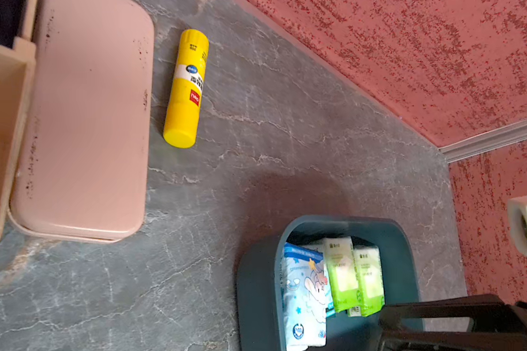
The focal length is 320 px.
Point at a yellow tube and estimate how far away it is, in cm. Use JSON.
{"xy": [180, 124], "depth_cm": 24.7}
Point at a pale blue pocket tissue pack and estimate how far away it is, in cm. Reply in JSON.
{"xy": [306, 284], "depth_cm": 25.3}
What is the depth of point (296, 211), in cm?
35.8
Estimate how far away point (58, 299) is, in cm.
19.2
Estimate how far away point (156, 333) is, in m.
0.228
